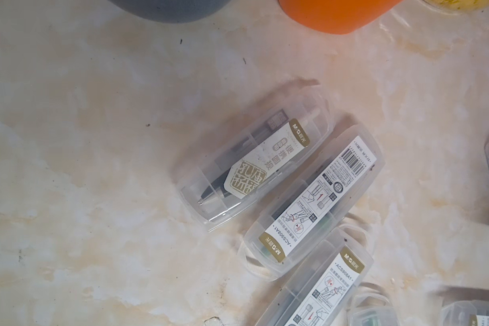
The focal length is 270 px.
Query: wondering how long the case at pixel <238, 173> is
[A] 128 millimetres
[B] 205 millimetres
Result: [A] 128 millimetres
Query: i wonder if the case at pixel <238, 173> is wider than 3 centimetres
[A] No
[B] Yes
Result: [B] Yes
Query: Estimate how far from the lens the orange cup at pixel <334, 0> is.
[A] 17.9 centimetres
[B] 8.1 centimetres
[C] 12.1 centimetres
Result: [A] 17.9 centimetres
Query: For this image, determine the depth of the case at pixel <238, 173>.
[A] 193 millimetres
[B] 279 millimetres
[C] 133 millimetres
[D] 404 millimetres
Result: [A] 193 millimetres
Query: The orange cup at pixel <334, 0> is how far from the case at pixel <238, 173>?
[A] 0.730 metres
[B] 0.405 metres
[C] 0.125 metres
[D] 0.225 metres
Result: [C] 0.125 metres
